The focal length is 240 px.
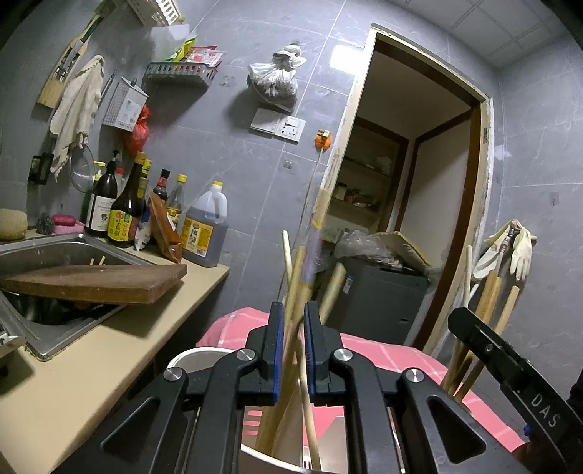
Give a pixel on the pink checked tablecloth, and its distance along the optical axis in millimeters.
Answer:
[397,355], 417 millimeters

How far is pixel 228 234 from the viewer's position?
29.58 inches

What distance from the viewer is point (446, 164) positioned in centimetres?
136.5

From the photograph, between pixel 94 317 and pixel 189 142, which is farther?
pixel 189 142

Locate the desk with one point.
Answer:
[98,358]

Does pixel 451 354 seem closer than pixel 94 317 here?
No

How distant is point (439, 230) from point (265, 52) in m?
1.39

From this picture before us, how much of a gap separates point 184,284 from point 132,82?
0.64 meters

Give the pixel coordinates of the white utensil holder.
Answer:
[192, 357]

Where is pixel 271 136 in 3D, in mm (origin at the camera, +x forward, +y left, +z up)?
(736, 65, 337)

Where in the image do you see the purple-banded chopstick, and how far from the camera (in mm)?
(313, 243), 152 mm

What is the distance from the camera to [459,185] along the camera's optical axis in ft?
3.91

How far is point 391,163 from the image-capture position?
2040mm

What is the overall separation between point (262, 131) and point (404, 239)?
93.4cm

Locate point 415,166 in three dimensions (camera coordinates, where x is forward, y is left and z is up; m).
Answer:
(1.846, -1.108, 0.645)

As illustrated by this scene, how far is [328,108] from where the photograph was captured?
0.74 meters

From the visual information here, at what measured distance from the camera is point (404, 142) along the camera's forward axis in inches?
77.93

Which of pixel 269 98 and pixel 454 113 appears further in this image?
pixel 454 113

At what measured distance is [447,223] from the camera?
124.1cm

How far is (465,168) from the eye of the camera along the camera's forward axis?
1.14 meters

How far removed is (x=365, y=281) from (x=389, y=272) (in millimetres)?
158
